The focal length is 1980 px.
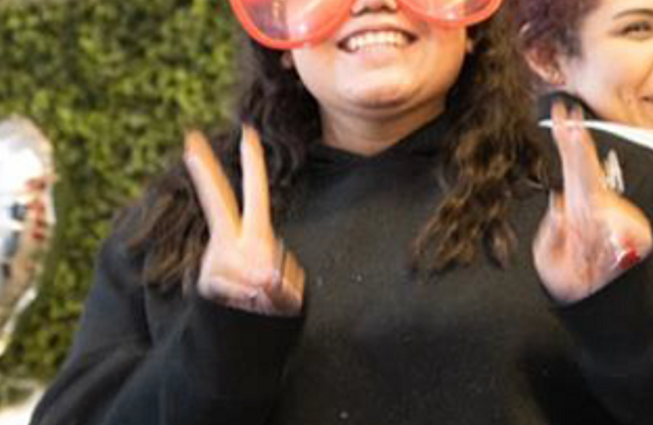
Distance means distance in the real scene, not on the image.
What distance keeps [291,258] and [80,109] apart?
8.76 feet

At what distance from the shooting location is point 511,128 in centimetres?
178

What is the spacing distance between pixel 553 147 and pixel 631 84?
49 cm

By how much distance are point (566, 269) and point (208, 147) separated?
314 millimetres

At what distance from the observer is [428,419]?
5.38ft

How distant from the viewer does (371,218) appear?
1733mm

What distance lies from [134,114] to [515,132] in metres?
2.43

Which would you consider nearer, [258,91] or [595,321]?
[595,321]

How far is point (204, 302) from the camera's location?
1541 mm

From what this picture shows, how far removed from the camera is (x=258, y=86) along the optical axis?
1867 mm

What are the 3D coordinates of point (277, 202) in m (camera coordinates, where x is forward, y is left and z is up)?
(1.78, 0.04, 0.01)

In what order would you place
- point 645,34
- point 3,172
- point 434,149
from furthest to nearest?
point 3,172, point 645,34, point 434,149

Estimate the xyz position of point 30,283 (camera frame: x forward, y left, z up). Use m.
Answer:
(3.88, 0.57, -0.14)

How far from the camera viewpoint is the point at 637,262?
1.49 meters

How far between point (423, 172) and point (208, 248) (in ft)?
0.85

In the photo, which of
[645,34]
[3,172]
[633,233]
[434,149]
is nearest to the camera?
[633,233]

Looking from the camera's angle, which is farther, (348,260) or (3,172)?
(3,172)

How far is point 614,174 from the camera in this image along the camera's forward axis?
1725mm

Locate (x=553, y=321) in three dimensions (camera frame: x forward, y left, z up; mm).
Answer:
(1649, -190, -91)

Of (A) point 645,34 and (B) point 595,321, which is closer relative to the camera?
(B) point 595,321

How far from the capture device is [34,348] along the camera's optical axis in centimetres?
422

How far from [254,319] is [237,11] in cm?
36

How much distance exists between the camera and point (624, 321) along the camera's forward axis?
4.95 ft
